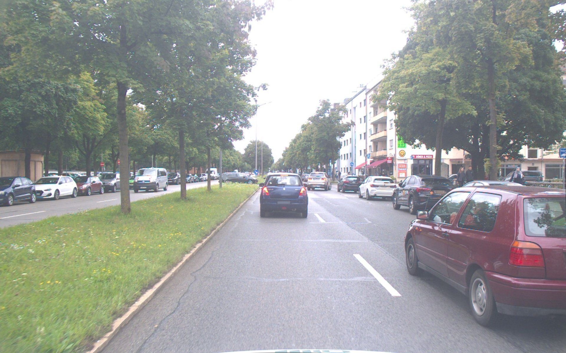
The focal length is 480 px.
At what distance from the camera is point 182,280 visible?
262 inches

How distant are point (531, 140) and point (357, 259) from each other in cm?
4603

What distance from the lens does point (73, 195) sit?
32215 mm

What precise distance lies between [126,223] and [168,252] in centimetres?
415

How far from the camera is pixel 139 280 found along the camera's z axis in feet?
18.9

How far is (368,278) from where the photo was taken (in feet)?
22.8

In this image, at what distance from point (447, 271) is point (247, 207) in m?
15.9

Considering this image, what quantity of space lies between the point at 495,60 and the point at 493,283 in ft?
58.1

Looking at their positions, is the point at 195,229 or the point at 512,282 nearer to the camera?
the point at 512,282

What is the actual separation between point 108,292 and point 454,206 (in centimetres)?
431

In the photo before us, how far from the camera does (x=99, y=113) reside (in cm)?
3806

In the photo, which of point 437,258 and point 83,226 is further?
point 83,226

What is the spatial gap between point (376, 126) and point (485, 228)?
7529 cm

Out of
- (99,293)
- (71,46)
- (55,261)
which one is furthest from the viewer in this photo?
(71,46)

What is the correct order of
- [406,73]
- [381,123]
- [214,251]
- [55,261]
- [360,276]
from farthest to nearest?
1. [381,123]
2. [406,73]
3. [214,251]
4. [360,276]
5. [55,261]

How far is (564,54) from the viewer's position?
14.2m

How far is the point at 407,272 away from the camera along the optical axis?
7494 millimetres

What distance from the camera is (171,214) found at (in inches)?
539

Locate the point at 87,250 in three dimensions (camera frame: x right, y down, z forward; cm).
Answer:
(-311, 114, 740)

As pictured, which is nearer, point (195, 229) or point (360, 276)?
point (360, 276)

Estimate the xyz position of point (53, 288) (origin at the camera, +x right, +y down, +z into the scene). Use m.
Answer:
(-2.51, 1.18, 5.11)

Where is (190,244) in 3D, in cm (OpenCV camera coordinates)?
(-182, 127, 889)

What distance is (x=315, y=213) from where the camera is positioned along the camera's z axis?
60.4ft
